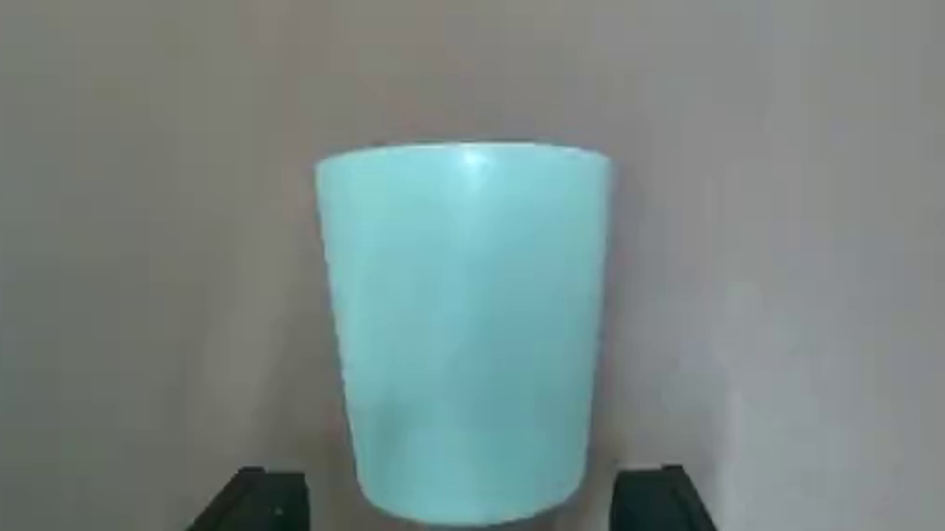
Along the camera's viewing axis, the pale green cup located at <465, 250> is 15.1 cm out.
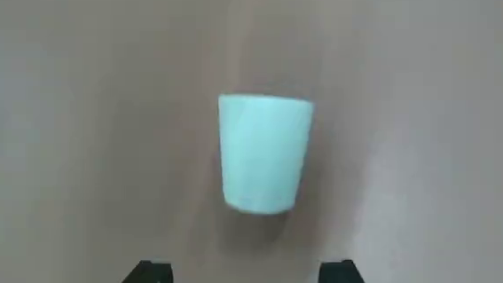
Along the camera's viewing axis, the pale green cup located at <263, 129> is 24.0 cm out.
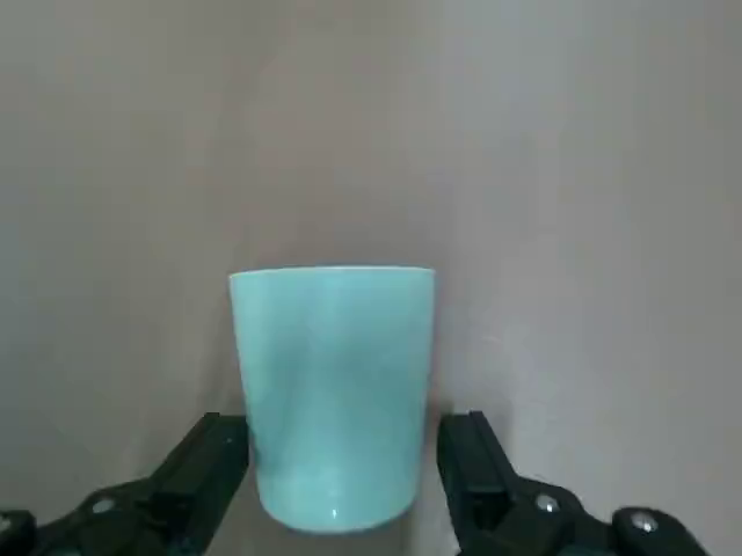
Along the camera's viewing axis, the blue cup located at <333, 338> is 13.4 cm out.
